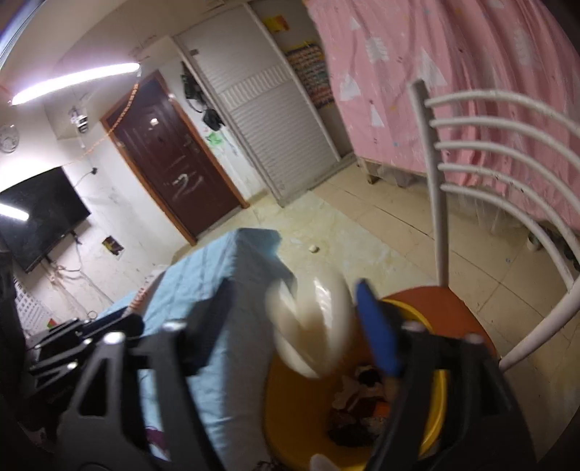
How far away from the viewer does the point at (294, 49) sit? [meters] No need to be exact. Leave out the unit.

1.62

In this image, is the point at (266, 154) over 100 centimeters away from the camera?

yes

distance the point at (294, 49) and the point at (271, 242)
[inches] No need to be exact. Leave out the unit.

82

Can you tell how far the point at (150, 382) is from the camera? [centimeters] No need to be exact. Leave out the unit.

17

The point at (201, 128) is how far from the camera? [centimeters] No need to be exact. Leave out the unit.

216

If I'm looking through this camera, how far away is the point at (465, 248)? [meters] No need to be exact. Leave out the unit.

0.85

